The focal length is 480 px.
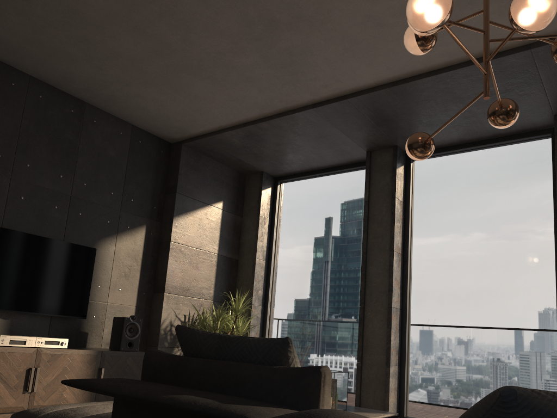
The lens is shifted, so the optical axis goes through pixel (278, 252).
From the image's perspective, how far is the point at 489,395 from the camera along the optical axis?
995 millimetres

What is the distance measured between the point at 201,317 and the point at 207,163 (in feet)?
6.36

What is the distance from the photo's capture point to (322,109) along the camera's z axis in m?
4.68

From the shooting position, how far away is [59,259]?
4.60 m

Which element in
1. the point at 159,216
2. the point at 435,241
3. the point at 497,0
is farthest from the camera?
the point at 159,216

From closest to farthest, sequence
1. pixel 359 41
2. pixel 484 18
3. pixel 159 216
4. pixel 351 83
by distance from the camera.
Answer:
pixel 484 18 → pixel 359 41 → pixel 351 83 → pixel 159 216

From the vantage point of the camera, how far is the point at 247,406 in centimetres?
125

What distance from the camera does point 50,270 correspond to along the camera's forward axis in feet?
14.9

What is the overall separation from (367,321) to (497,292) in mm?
1335

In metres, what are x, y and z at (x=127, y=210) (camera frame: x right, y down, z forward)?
(-1.69, -0.47, 5.35)

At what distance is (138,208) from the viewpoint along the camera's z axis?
5.48 meters

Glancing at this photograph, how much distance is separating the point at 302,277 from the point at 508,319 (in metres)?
2.47

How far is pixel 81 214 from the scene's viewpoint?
4.91m

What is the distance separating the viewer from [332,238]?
236 inches

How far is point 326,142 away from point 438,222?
1.53 metres

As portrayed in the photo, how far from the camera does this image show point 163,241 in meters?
5.65

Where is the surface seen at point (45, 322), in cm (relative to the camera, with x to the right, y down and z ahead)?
(-221, 66, 455)

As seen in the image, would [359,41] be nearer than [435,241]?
Yes

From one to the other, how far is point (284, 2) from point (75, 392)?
3.58m

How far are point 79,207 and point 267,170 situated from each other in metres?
2.54

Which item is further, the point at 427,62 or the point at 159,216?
the point at 159,216

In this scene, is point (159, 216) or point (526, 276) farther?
point (159, 216)

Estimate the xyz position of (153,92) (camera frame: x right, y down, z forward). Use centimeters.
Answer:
(-122, -157, 470)
